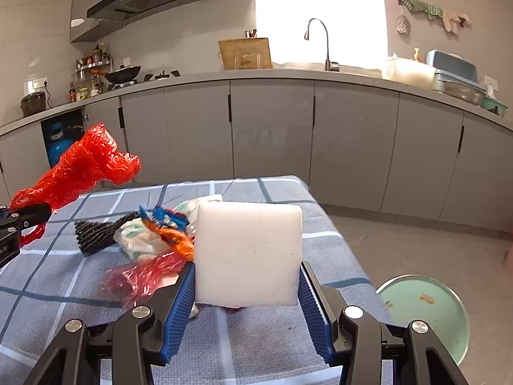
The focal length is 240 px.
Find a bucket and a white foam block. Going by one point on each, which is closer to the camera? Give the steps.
Bucket: pixel (410, 298), depth ~ 37.3 cm
White foam block: pixel (247, 246), depth ~ 11.7 cm
Comparison: 11.7 < 37.3
Closer to the camera: white foam block
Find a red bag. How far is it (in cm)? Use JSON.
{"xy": [93, 159], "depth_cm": 15.6}
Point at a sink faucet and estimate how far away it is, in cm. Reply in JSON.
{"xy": [331, 65], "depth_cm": 125.2}
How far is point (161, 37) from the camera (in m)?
1.557
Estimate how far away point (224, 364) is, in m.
0.181
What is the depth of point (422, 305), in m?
0.360
